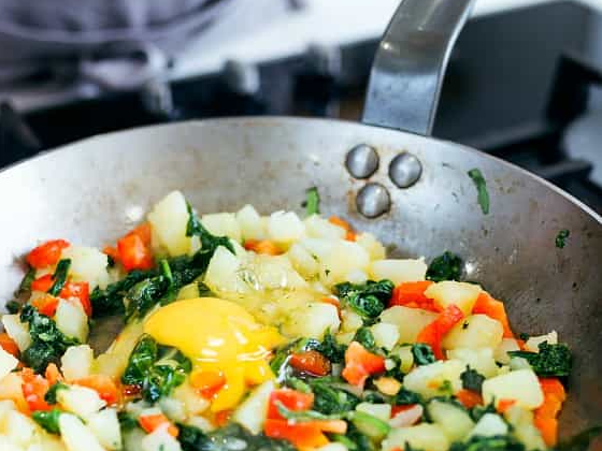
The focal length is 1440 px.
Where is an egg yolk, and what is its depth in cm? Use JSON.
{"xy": [217, 343], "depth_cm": 50.5}
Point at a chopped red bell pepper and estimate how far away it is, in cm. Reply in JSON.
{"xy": [440, 329], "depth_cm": 52.1}
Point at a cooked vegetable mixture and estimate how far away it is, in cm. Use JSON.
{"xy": [257, 403], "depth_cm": 49.0}
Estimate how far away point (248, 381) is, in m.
0.505
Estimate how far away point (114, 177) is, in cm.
58.1
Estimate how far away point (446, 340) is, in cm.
52.1
